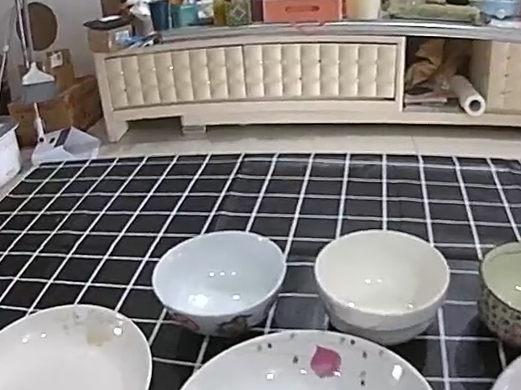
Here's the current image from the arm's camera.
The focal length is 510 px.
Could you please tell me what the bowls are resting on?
The bowls are on a black cloth with white grid lines.
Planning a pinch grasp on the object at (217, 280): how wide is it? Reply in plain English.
I'd put it at 108 mm.
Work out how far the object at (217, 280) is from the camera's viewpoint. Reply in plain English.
443 mm.
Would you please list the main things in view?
Bowls, plates, checked cloth, low cabinet, cardboard boxes, broom, dustpan
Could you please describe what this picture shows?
Several bowls and plates sit on a black cloth with a white grid pattern, with a long, low cream cabinet in the background.
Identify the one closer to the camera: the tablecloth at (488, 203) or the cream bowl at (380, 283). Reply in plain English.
The cream bowl is nearer the lens.
